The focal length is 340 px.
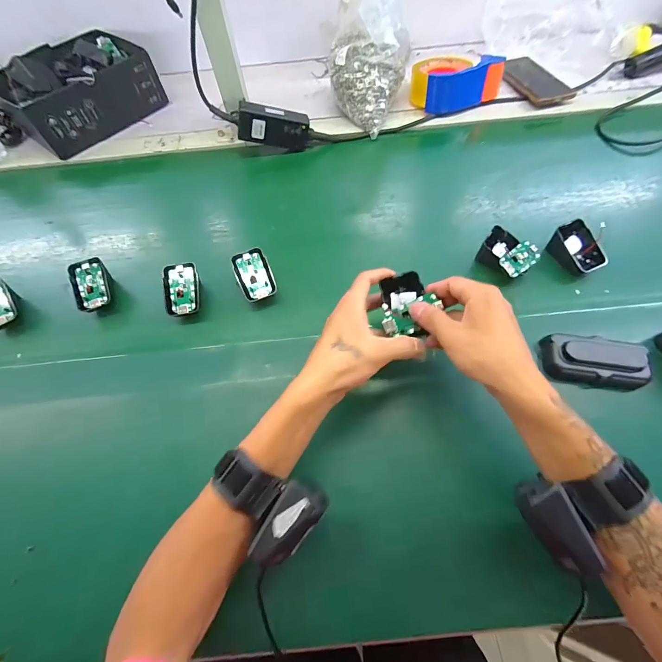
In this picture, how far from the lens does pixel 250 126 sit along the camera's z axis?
553mm

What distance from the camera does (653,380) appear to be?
37.2cm

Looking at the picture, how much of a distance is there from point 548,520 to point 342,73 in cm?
67.5

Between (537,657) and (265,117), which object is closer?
(265,117)

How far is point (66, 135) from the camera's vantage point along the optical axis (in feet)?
1.961

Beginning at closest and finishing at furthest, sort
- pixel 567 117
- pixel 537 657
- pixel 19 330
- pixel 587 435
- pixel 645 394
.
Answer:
pixel 587 435
pixel 645 394
pixel 19 330
pixel 567 117
pixel 537 657

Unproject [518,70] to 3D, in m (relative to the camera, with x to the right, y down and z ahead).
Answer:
(0.390, -0.542, 0.708)

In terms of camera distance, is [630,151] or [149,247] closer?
[149,247]

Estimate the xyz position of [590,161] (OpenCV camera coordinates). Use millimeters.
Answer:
(432, -282, 565)

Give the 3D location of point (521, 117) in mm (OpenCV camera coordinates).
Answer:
(352, -394, 626)

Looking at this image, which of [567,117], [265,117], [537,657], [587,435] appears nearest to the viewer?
[587,435]

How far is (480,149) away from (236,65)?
16.88 inches

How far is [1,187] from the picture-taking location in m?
0.630

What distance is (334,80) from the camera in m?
0.589

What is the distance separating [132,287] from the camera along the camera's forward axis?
504mm

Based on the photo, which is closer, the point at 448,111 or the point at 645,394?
the point at 645,394

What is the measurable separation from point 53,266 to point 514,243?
65.5 cm

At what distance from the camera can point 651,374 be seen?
37.1 cm

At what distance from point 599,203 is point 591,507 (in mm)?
461

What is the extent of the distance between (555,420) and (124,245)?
582 millimetres

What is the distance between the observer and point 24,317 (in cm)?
46.9

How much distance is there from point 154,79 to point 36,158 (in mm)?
284

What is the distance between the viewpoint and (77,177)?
680 millimetres
